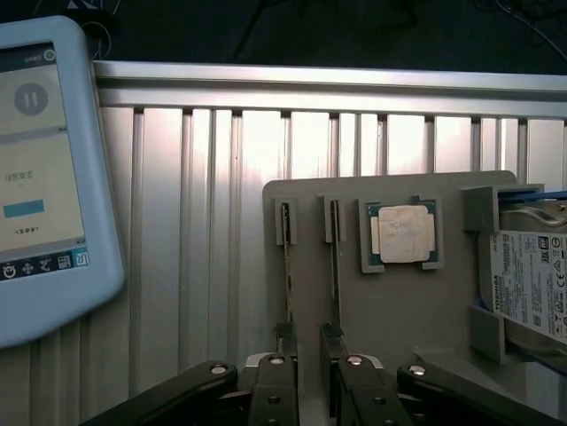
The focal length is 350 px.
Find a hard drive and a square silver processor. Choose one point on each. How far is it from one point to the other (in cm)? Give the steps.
Hard drive: at (532, 284), depth ≈ 21.6 cm
Square silver processor: at (403, 234), depth ≈ 26.5 cm
Difference in the image plane ≈ 7.1 cm
Depth difference = 26.5 - 21.6 = 4.9 cm
Total distance = sqrt(difference in the image plane^2 + depth difference^2) = sqrt(7.1^2 + 4.9^2) = 8.6 cm
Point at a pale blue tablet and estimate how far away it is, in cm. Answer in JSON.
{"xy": [44, 177], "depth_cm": 24.9}
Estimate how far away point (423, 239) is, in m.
0.266
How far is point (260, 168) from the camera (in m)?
0.285
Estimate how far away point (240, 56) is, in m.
1.104
